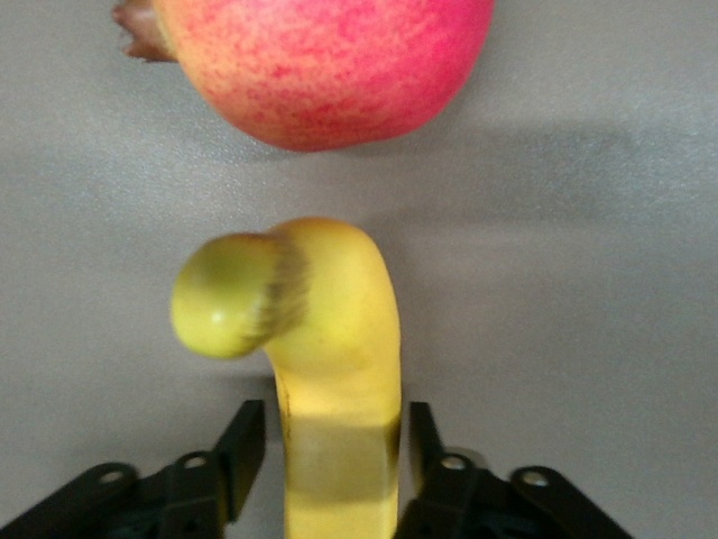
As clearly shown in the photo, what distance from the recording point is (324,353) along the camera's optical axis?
0.321 feet

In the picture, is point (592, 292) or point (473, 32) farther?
point (592, 292)

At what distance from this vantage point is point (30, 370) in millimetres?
165

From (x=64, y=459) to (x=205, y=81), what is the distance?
0.550ft

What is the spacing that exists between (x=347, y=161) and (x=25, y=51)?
0.361 feet

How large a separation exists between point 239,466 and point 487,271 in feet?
0.337

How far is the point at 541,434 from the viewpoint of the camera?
165 millimetres

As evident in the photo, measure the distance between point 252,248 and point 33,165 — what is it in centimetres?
13.3

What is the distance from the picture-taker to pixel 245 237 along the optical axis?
66 millimetres

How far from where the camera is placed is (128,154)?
5.78 inches

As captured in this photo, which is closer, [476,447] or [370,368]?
[370,368]

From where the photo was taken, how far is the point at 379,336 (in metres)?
0.105

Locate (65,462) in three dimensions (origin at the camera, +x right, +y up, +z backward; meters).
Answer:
(-0.120, -0.076, -0.174)

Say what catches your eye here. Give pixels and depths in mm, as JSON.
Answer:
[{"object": "banana", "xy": [337, 348], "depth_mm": 97}]

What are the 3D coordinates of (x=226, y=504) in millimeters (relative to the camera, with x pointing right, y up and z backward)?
(-38, -64, -120)

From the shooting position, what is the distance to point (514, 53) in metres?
0.137

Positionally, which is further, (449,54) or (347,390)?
(347,390)

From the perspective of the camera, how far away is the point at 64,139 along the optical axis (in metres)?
0.146
